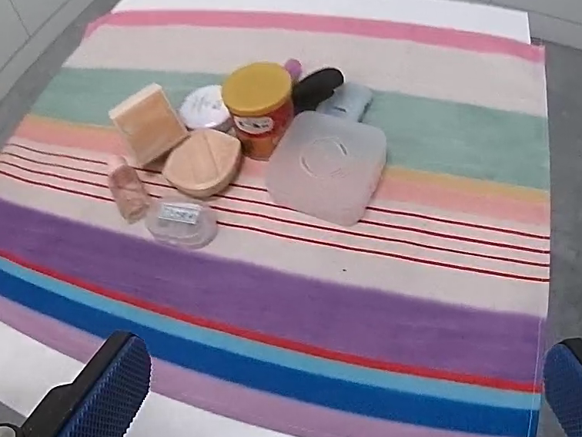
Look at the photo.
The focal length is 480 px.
| the orange-lidded jar grasp width | 0.050 m |
| camera range to the frosted square plastic container at pixel x=326, y=166 | 0.364 m |
| width across the frosted square plastic container at pixel x=326, y=166 | 0.086 m |
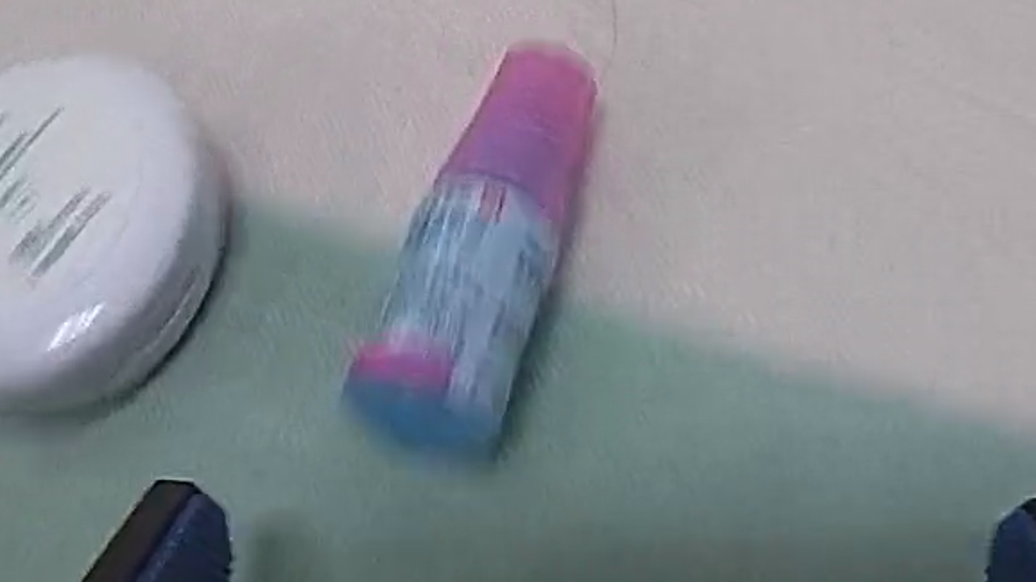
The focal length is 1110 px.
| the small pink eye-drop bottle grasp width | 0.018 m |
| camera range to the white round lid | 0.138 m |
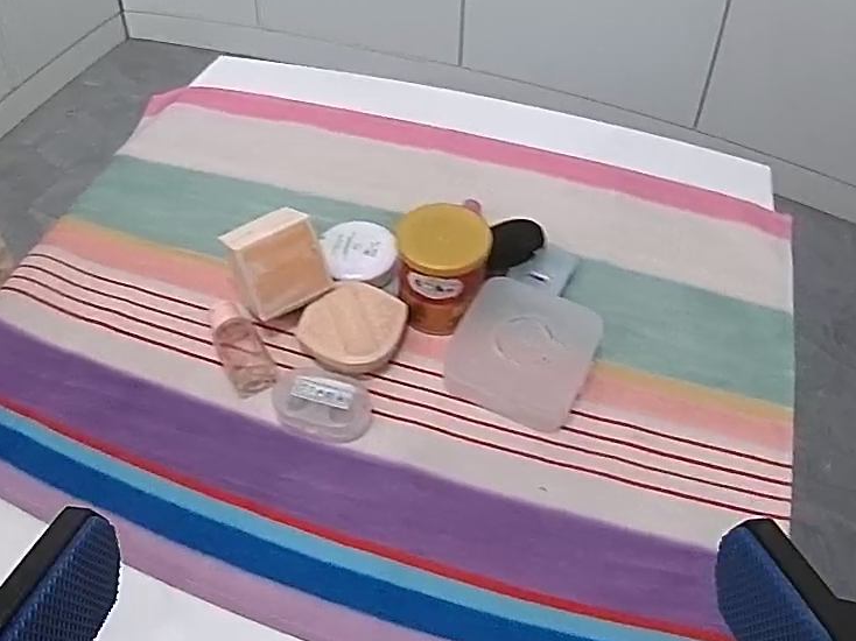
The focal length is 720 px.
| the frosted square lid grasp width | 0.081 m |
| camera range to the frosted square lid | 0.417 m |
